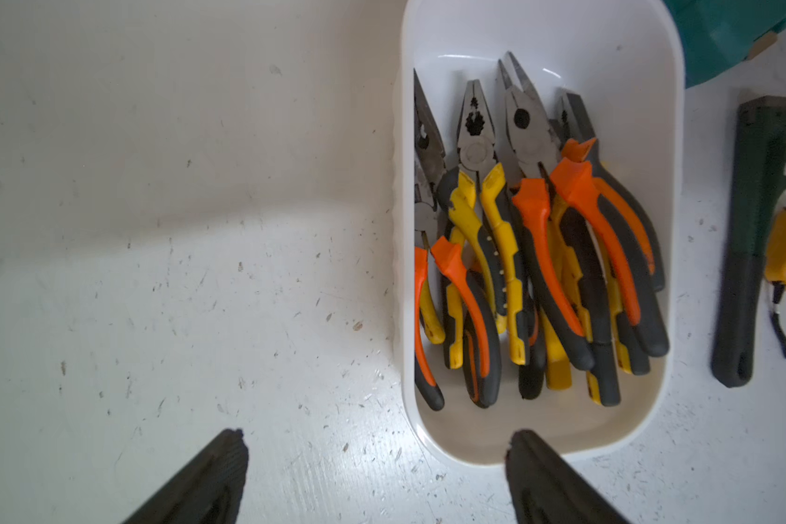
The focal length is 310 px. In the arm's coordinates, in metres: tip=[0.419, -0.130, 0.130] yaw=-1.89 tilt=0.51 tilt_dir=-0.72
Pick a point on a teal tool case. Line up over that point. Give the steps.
Teal tool case: at (722, 18)
Going straight down, the gripper lands at: (340, 349)
Offset right in the image: about 0.227 m
Offset up in the image: about 0.192 m
Image right, in the arm's axes = (cos(yaw), sin(yaw)) = (cos(-1.89), sin(-1.89)) = (-0.314, -0.949)
Image up, in the arm's axes = (-sin(yaw), cos(yaw)) = (0.949, -0.314)
Move = offset right * image right + offset up * image up = 0.227 * (-0.314, -0.949) + 0.192 * (0.949, -0.314) = (0.111, -0.276) m
Goal = tip + move = (0.419, -0.130) + (0.111, -0.276) = (0.530, -0.406) m
Length of the move = sqrt(0.111^2 + (-0.276)^2) = 0.297 m
Lined up before the move (within 0.02 m)? 0.297 >= 0.02, so no
